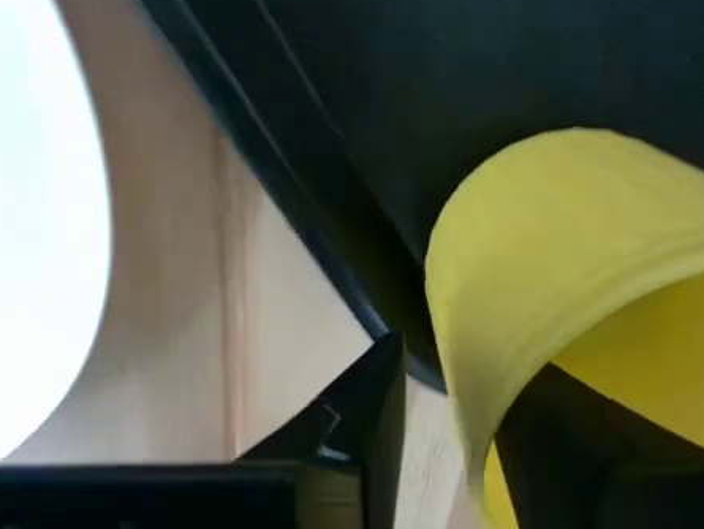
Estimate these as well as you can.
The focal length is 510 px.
- For this photo, is the point at (336, 194) or the point at (545, 439) closer to the camera?
- The closer one is the point at (545, 439).
- From the camera, how far is the point at (533, 434)?
- Maybe 2.9 in.
- The point at (619, 3) nearer to the lens than the point at (386, 352)?
- nope
- What's the depth of the point at (404, 121) in this frame?
- Estimated at 6.1 in.
- The point at (431, 219) closer than 10 in to the lens?
- yep
- Between the point at (404, 121) and the point at (619, 3), how far is it?
- Roughly 2.8 in.
